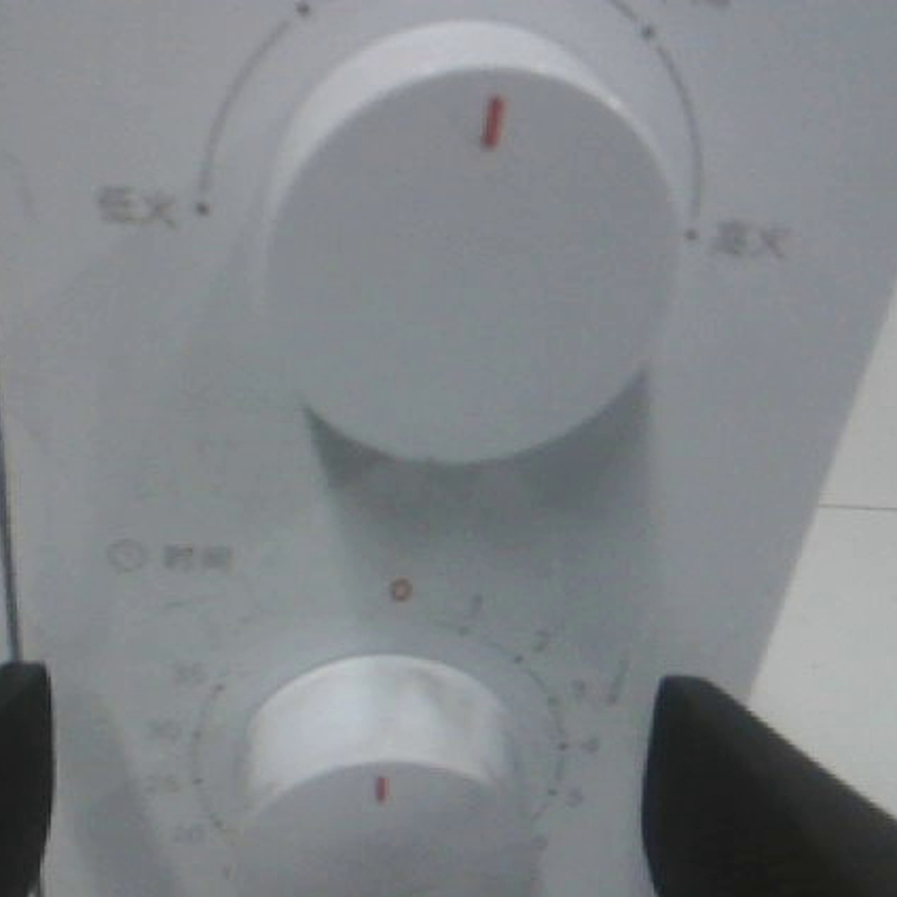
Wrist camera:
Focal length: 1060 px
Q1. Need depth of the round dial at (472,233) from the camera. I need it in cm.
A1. It's roughly 8.8 centimetres from the lens.

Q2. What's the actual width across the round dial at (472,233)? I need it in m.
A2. Best guess: 0.036 metres.

